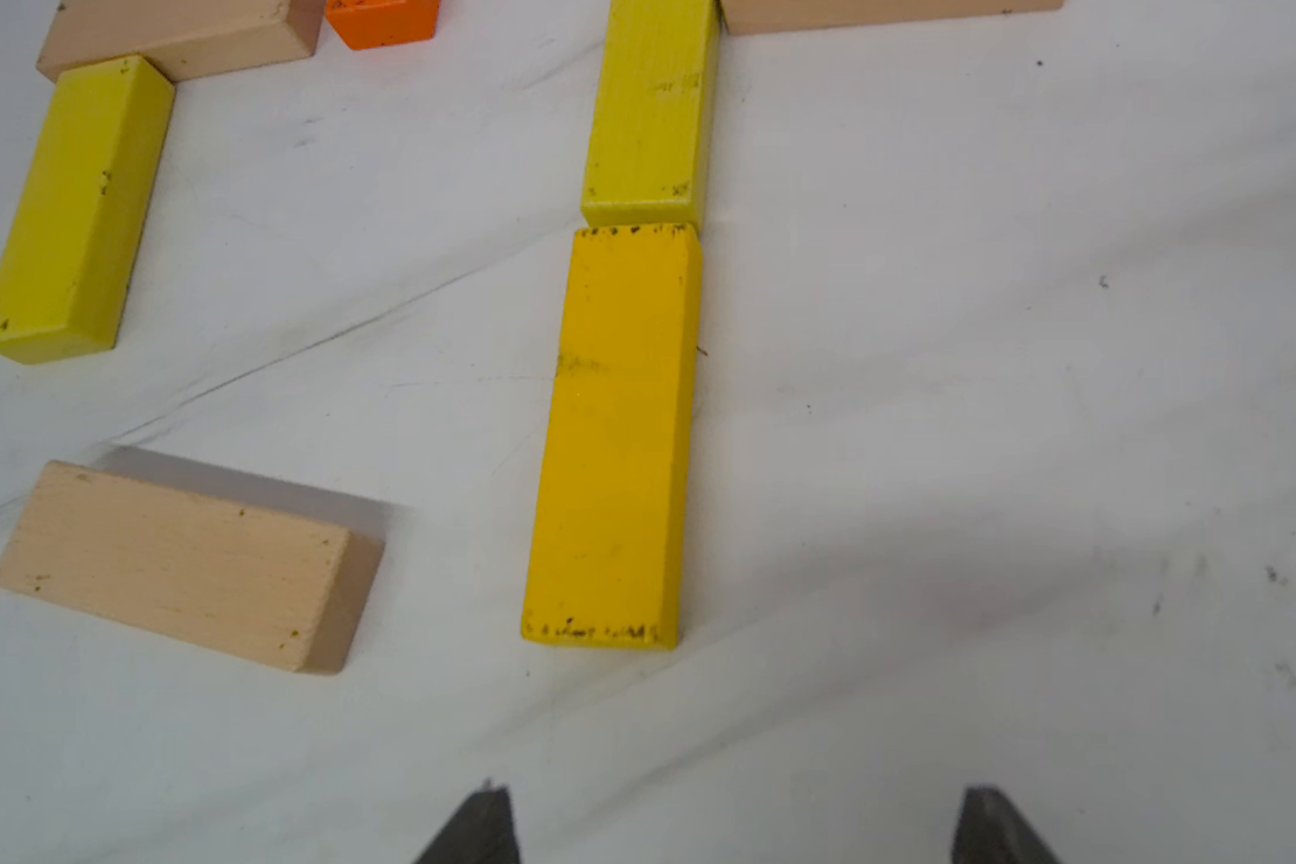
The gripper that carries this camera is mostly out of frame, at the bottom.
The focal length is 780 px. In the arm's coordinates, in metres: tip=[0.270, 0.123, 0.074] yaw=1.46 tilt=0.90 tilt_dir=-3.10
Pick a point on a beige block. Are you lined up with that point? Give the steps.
Beige block: pixel (186, 561)
Where the gripper would land if lowered vertically: (785, 819)
Error right in the picture ≈ -0.132 m
Error up in the picture ≈ 0.046 m
Picture right, in the arm's axes = (cos(yaw), sin(yaw)) = (cos(1.46), sin(1.46)) = (0.111, 0.994)
Picture up, in the arm's axes = (-sin(yaw), cos(yaw)) = (-0.994, 0.111)
Move = error right × picture right + error up × picture up = -0.132 × (0.111, 0.994) + 0.046 × (-0.994, 0.111) = (-0.060, -0.126) m
Goal = tip + move = (0.270, 0.123) + (-0.060, -0.126) = (0.210, -0.003) m
Distance to move = √((-0.060)² + (-0.126)²) = 0.140 m
Lined up (within 0.02 m)? 0.140 ≥ 0.02, so no
